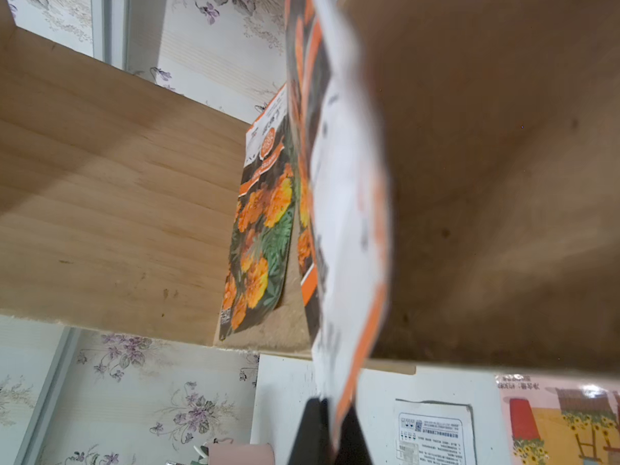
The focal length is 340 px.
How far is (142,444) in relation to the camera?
721 millimetres

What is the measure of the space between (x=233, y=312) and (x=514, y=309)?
0.608 feet

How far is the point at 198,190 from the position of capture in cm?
31.0

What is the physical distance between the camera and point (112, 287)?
0.869 ft

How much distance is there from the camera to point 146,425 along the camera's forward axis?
73.5cm

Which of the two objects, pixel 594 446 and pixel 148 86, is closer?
pixel 594 446

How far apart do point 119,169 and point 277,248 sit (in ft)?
0.585

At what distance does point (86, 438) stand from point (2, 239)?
610 millimetres

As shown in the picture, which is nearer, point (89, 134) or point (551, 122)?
point (551, 122)

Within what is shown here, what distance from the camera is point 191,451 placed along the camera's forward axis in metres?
0.753

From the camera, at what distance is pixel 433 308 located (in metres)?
0.080

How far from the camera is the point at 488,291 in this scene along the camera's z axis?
68 mm

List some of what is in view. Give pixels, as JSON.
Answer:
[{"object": "seed bag", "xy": [338, 213]}]

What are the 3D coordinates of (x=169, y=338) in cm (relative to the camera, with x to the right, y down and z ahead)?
(-10.8, 7.6, 27.5)

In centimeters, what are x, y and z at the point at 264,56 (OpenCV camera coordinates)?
(-5.5, -20.3, 42.0)

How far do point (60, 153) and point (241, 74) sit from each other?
24.4 cm

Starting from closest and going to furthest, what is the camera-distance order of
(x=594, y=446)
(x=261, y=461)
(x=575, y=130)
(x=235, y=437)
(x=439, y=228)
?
(x=575, y=130)
(x=439, y=228)
(x=594, y=446)
(x=261, y=461)
(x=235, y=437)

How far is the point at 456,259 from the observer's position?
7.7cm
